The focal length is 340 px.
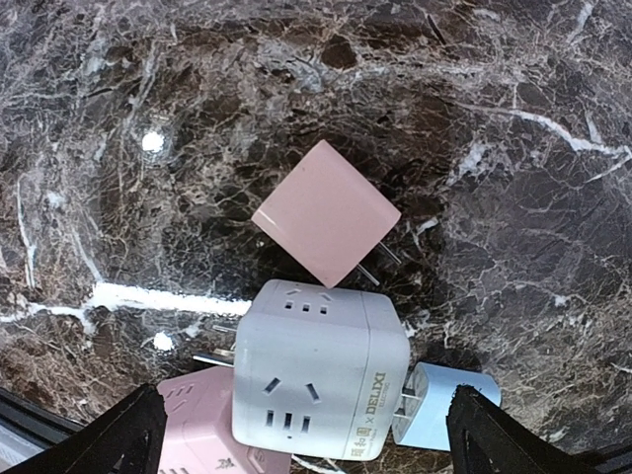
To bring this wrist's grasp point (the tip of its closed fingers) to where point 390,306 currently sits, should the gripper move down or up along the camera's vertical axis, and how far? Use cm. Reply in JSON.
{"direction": "up", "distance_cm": 2.4}

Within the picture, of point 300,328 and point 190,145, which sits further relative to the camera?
point 190,145

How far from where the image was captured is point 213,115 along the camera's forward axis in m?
0.147

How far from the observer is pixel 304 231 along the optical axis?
125 millimetres

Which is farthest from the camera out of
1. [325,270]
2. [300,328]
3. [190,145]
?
[190,145]

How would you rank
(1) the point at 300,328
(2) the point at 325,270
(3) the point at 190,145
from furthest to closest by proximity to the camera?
1. (3) the point at 190,145
2. (2) the point at 325,270
3. (1) the point at 300,328

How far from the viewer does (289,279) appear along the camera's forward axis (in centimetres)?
15.7

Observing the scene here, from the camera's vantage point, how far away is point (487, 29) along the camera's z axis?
129mm

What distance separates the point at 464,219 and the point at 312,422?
109 millimetres

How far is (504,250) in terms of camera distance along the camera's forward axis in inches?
5.76

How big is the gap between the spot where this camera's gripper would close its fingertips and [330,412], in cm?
1.5

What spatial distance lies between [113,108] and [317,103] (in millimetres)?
107

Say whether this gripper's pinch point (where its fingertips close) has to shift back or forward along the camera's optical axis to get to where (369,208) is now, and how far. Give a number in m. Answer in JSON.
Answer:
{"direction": "forward", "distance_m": 0.028}

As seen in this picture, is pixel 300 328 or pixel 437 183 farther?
pixel 437 183

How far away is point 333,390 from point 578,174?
0.161m

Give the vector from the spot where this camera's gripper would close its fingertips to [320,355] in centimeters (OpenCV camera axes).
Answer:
(0.4, -1.5, 0.9)

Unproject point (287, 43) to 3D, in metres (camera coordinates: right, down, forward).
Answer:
(-0.009, -0.089, 0.138)

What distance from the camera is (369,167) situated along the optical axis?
0.477 ft

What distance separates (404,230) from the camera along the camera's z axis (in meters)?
0.149

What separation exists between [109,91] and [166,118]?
42 mm

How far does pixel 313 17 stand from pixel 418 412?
0.189 meters

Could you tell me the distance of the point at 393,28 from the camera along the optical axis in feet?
0.437

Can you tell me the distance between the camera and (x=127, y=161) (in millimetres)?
153

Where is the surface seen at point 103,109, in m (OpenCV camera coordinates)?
(-0.109, -0.069, 0.150)

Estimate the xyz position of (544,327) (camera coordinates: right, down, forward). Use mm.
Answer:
(131, 49, 151)

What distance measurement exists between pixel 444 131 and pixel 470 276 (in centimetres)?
6.9

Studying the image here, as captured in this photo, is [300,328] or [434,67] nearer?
[300,328]
